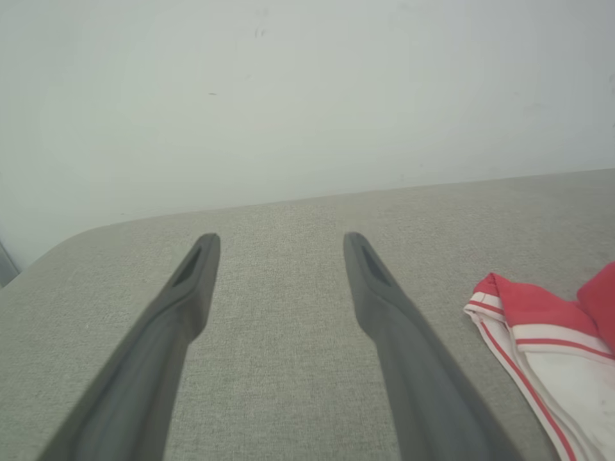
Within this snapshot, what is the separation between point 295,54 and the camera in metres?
0.57

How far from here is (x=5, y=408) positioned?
226mm

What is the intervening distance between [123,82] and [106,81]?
0.118 ft

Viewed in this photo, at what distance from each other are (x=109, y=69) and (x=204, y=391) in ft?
2.06

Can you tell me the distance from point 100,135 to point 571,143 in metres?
1.02

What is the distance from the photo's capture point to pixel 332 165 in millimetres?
683

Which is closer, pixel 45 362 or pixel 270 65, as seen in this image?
pixel 45 362

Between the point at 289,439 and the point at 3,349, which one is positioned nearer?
the point at 289,439

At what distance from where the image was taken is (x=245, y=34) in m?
0.55

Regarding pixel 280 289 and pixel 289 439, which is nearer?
pixel 289 439

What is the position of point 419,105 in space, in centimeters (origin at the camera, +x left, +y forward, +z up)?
(-22.7, 63.1, 25.4)

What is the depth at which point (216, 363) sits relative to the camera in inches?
9.59

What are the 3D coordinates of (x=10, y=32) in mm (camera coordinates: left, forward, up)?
(559, 524, 374)

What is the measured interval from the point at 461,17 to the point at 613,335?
58.9 centimetres

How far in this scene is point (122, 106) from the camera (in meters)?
0.60

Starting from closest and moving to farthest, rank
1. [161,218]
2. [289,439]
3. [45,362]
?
[289,439] < [45,362] < [161,218]

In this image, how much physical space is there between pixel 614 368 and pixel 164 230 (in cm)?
49.1

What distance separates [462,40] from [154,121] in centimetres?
62.2

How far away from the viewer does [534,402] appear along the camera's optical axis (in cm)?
19.9

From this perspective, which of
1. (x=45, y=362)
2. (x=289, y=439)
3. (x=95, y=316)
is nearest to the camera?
(x=289, y=439)

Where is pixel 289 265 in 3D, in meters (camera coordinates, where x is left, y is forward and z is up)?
(0.019, 0.339, -0.037)

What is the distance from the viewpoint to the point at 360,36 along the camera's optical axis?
0.56 metres

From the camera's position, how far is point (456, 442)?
53 millimetres
